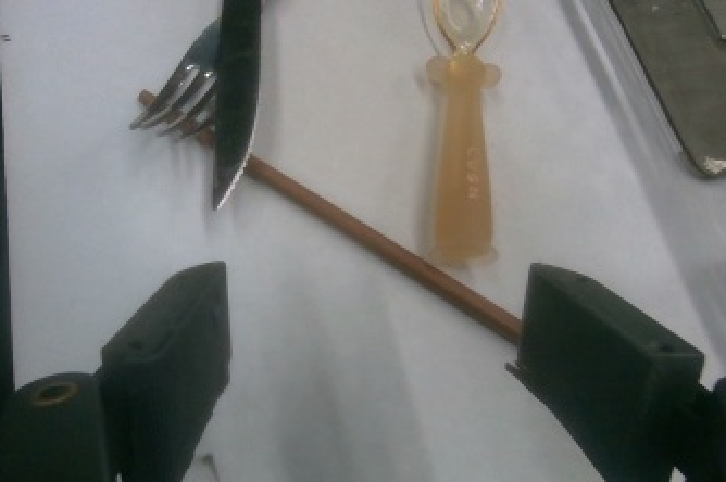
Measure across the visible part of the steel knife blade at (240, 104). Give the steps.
Actual size ≈ 1.3 cm
Edge pixels: (215, 103), (256, 106)
Size in pixels = √((256 − 215)² + (106 − 103)²) = 41 px
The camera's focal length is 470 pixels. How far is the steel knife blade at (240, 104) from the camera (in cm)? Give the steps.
Depth = focal length × actual size ÷ size in pixels = 470 × 1.3 ÷ 41 = 14.9 cm
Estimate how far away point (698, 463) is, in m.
0.063
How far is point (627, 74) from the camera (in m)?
0.198
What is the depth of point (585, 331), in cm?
7.7
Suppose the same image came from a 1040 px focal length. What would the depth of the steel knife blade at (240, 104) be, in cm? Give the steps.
Depth = focal length × actual size ÷ size in pixels = 1040 × 1.3 ÷ 41 = 33.0 cm
